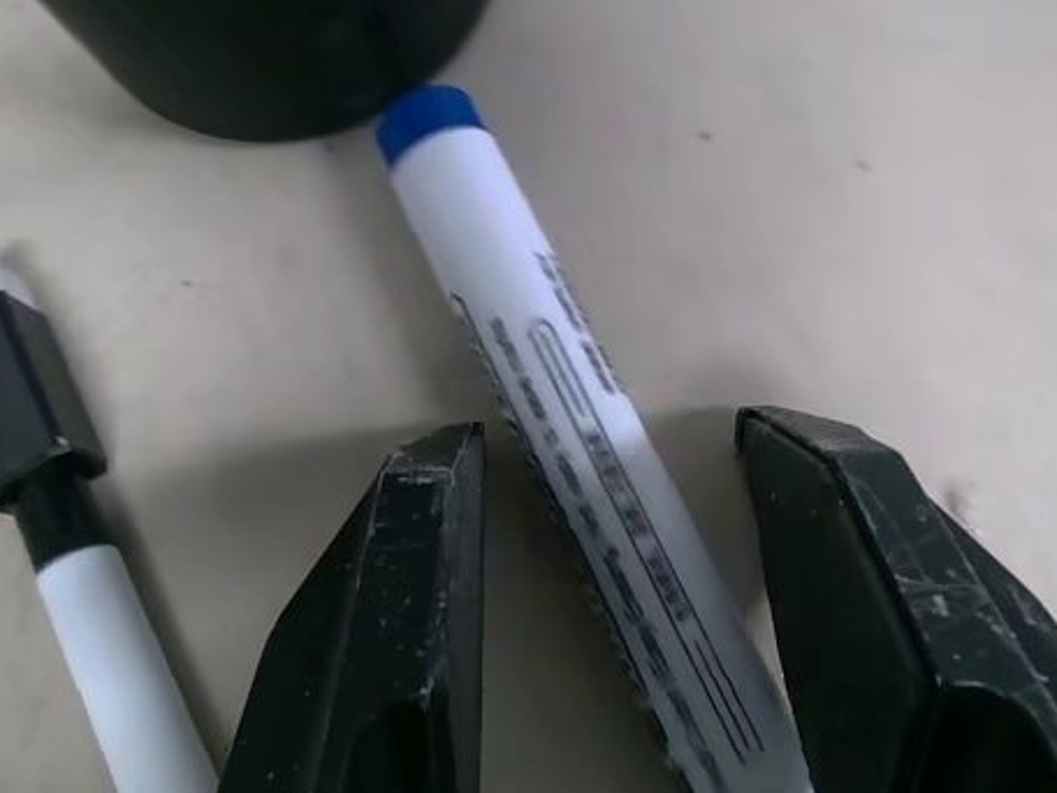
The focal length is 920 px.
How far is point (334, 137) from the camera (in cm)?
12.8
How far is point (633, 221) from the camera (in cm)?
11.9
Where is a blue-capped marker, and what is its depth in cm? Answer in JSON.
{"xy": [717, 703], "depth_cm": 9.0}
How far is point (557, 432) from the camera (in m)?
0.099
